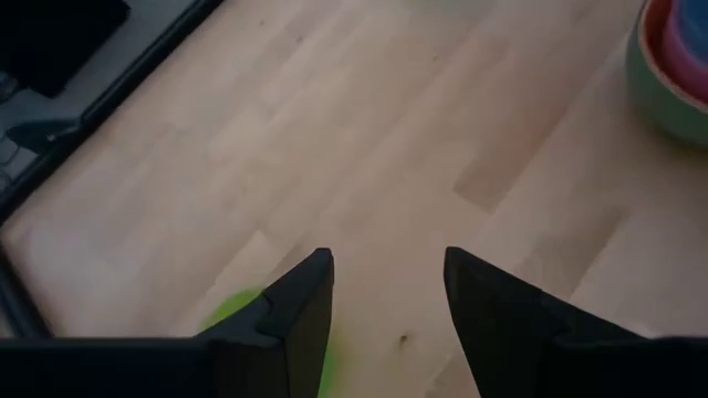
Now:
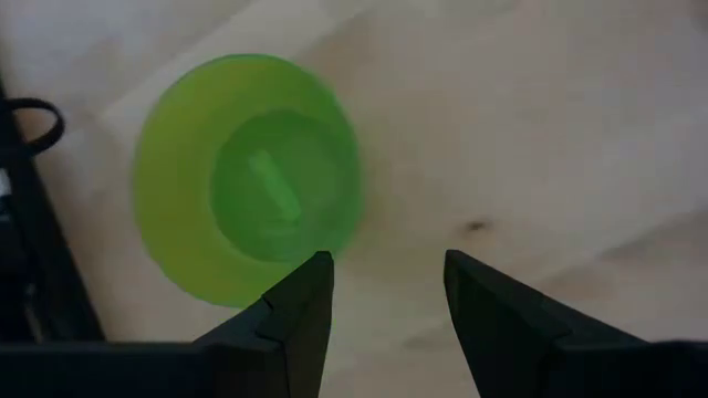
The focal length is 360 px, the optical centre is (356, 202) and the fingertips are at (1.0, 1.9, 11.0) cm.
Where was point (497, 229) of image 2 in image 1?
[416, 338]
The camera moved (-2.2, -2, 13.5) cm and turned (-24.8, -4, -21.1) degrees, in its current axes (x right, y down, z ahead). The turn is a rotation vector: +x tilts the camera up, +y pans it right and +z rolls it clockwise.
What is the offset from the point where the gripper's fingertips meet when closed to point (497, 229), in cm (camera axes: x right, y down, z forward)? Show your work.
Same point in image 1: (416, 338)
Lens distortion: small
With the camera's turn undone = (416, 338) rotated by (24.8, 4, 21.1) degrees = (414, 196)
Disparity in x = 414 - 497 = -83 px
Pixels from centre = 414 - 356 = 58 px
Depth = (focal length * move right - pixels from centre * move ahead) / disparity = (360 * (-2.2) - 58 * 13.5) / (-83) = (-792 - 783) / (-83) = -1575 / (-83) = 19.0 cm
Right of the camera = (x - centre x) * depth / focal length = (497 - 356) * 19.0 / 360 = 7.4 cm
Down from the camera = (y - centre y) * depth / focal length = (229 - 202) * 19.0 / 360 = 1.4 cm
Offset = (right, down, depth) - fingertips = (7.4, 1.4, 19.0) - (1.0, 1.9, 11.0) = (6.4, -0.5, 8.0) cm
Is that point where the fingertips would close? no
